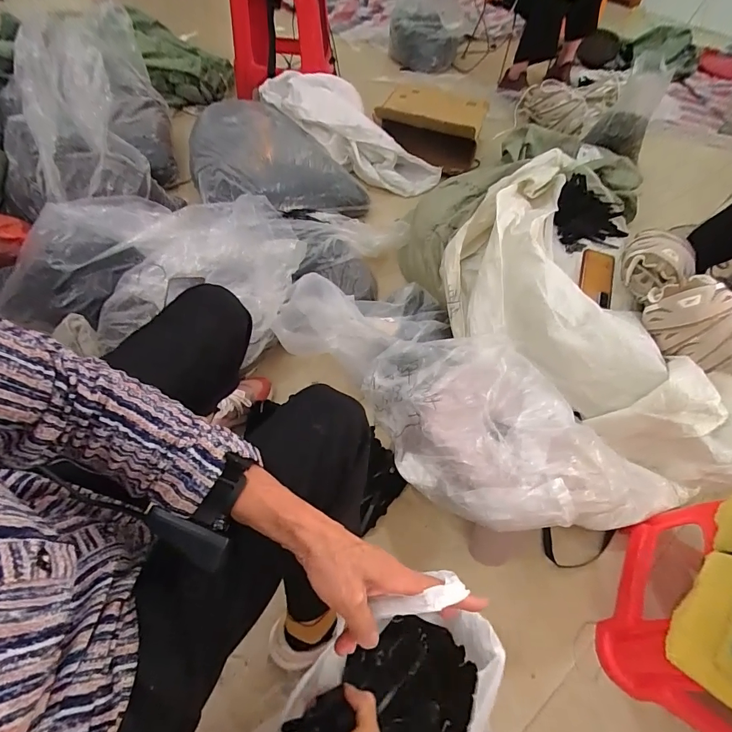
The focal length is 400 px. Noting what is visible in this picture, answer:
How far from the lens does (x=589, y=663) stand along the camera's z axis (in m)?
0.654

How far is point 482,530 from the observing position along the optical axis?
0.755 metres

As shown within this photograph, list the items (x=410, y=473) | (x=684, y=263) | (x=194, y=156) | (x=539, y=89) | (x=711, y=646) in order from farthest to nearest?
(x=539, y=89) > (x=194, y=156) > (x=684, y=263) > (x=410, y=473) > (x=711, y=646)

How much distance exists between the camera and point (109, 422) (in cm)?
30.0

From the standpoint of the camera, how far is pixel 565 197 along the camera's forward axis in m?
1.078

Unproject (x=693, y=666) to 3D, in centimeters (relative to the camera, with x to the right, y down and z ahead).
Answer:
(38.9, 35.8, 48.1)

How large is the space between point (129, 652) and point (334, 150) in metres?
1.347

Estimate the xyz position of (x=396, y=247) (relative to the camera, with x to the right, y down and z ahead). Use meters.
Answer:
(0.089, -0.350, 1.199)

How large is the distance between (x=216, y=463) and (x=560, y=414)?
22.87 inches

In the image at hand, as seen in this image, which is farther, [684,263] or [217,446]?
[684,263]

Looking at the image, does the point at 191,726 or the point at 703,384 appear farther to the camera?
the point at 703,384

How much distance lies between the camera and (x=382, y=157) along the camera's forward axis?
137.2 cm

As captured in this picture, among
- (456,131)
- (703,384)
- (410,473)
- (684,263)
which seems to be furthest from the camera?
(456,131)

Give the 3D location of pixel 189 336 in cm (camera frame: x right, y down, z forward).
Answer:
(-25.5, -4.2, 58.3)

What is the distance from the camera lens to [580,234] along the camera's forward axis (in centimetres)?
108.2

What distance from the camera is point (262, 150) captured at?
3.589 ft

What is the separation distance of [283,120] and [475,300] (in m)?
0.787

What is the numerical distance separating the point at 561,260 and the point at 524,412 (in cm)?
55.5

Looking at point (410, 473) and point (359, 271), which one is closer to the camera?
point (410, 473)

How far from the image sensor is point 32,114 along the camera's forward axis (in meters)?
0.953

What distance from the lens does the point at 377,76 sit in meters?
1.896

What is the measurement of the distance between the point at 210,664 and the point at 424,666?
35.3 centimetres

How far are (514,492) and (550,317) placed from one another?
1.433ft
